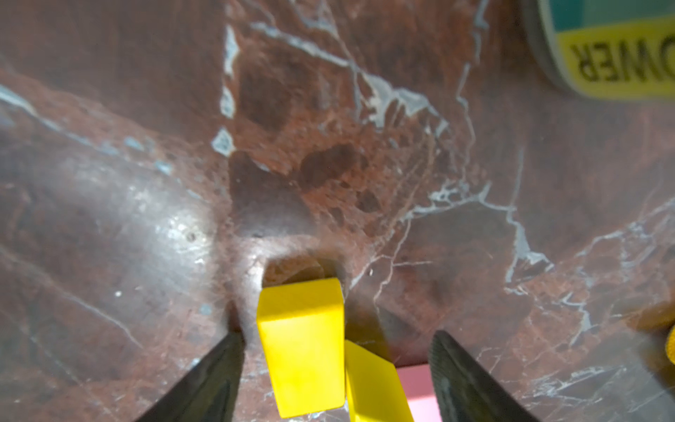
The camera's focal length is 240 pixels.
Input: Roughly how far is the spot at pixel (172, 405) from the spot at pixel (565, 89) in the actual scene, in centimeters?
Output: 13.9
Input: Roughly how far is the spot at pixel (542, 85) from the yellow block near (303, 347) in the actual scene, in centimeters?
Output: 10.9
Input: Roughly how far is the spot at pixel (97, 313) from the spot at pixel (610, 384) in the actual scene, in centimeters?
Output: 32.6
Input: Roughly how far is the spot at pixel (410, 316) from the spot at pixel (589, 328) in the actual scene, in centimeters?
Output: 12.2
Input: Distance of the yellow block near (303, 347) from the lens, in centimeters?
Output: 8.3
